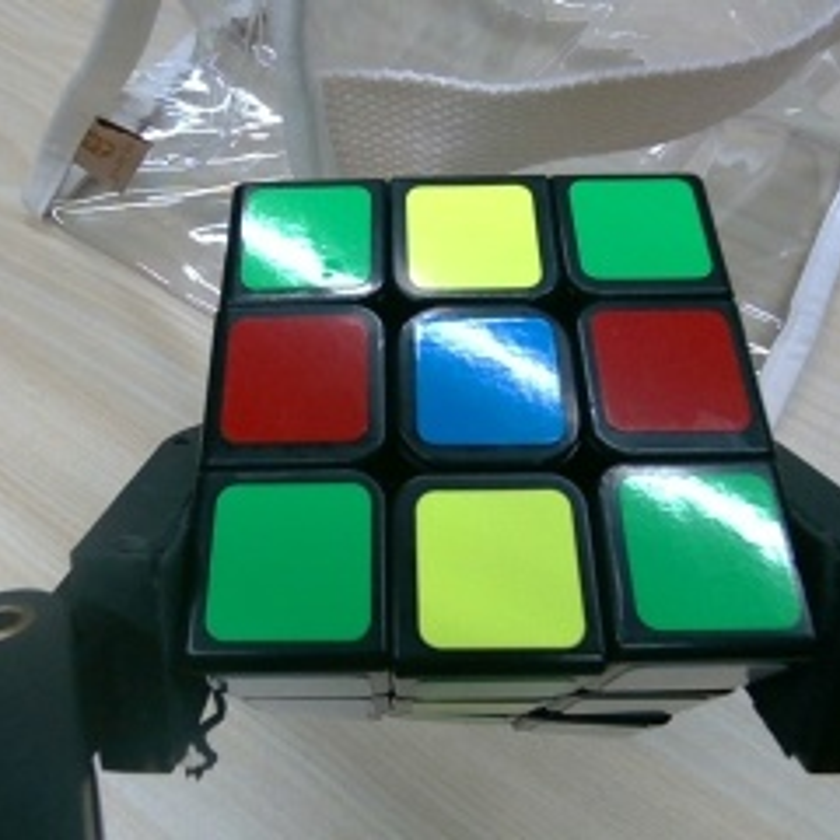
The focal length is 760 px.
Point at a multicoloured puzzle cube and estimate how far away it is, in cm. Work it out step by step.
Location: (495, 544)
Opposite edges: (204, 456), (767, 445)
Size in pixels = √((767 − 204)² + (456 − 445)²) = 563 px
Real size ≈ 4.7 cm
Depth = focal length × real size / size in pixels = 760 × 4.7 / 563 = 6.3 cm
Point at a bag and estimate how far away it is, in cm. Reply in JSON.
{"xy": [757, 96], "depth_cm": 17.6}
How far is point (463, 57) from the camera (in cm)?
30.6
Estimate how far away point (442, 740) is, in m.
0.19
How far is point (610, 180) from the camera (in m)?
0.08
